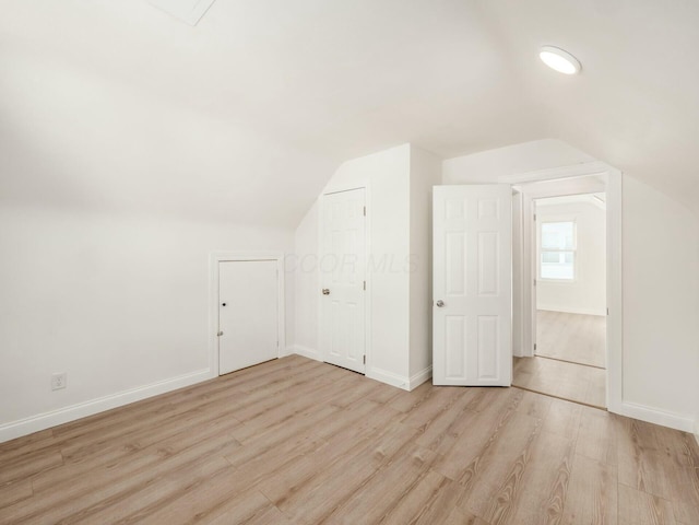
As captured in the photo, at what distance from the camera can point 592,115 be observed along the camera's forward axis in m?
1.72

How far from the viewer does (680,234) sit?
231 centimetres

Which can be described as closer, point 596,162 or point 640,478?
point 640,478

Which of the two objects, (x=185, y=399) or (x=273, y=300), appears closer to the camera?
(x=185, y=399)

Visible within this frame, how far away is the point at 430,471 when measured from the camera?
6.23 feet

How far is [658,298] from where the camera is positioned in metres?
2.41

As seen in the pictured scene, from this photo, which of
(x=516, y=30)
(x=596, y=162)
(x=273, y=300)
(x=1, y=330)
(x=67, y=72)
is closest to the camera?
(x=516, y=30)

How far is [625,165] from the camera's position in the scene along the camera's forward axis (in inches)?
89.4

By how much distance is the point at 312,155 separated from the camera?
3.30 m

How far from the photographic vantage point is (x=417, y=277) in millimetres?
3182

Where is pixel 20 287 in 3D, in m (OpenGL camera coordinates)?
(-2.51, -0.19, -2.29)

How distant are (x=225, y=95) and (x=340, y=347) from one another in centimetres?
282

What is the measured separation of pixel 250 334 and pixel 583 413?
11.3ft

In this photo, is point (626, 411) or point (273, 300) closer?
point (626, 411)

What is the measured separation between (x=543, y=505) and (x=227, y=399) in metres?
2.55

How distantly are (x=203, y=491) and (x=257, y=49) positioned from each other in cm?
254

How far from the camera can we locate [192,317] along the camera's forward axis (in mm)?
3223

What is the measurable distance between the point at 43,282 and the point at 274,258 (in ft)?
7.04

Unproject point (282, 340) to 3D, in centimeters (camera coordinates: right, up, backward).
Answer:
(-91, -105, -404)

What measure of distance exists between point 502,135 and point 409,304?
72.3 inches

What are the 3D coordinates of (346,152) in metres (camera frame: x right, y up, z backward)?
(-0.03, 1.21, -3.30)

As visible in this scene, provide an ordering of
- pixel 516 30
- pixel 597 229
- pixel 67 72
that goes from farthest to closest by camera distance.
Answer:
pixel 597 229 → pixel 67 72 → pixel 516 30

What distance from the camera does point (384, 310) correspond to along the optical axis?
3.25m
